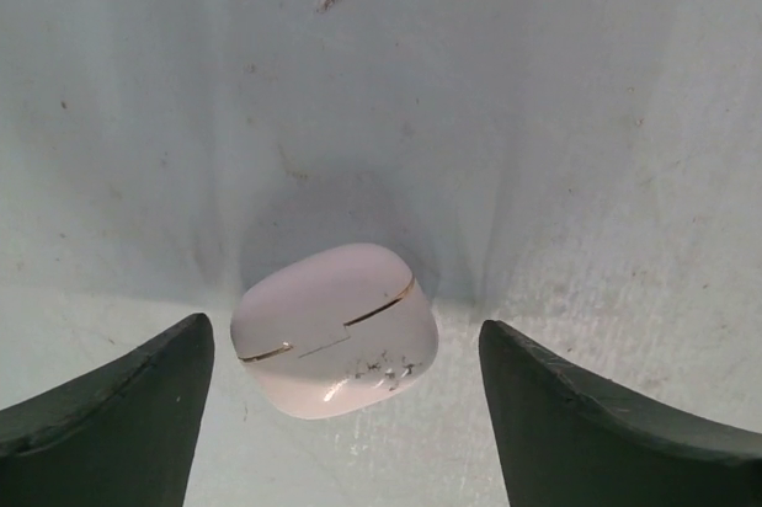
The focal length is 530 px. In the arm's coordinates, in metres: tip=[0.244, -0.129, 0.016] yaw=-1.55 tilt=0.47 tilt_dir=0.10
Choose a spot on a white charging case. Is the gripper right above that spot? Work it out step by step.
White charging case: pixel (332, 324)
Spot straight below the gripper: (340, 332)
Error right in the image ~ -0.001 m
Error up in the image ~ 0.008 m
Image right, in the arm's axes = (cos(yaw), sin(yaw)) = (cos(-1.55), sin(-1.55)) = (0.021, -1.000)
Image up, in the arm's axes = (-sin(yaw), cos(yaw)) = (1.000, 0.021)
Move = error right * image right + error up * image up = -0.001 * (0.021, -1.000) + 0.008 * (1.000, 0.021) = (0.008, 0.001) m
New position = tip + move = (0.244, -0.129) + (0.008, 0.001) = (0.252, -0.128) m
Distance to move = sqrt(0.008**2 + 0.001**2) = 0.008 m
Lined up (within 0.02 m)? 0.008 < 0.02, so yes
